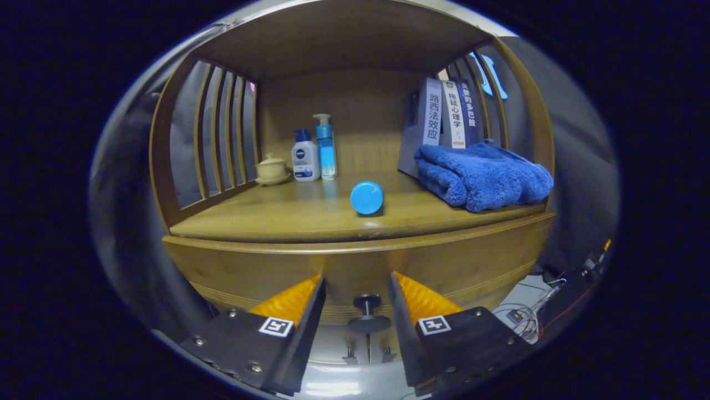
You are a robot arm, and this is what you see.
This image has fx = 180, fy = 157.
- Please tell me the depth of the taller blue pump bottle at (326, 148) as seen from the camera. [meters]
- 0.388 meters.
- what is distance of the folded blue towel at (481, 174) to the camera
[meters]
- 0.147 meters.
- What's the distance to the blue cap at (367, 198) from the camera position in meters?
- 0.170 meters.
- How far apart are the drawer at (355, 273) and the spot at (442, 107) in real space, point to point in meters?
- 0.365 meters.
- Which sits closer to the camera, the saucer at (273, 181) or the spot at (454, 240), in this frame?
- The spot at (454, 240).
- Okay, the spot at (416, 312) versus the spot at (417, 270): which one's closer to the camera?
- The spot at (416, 312).
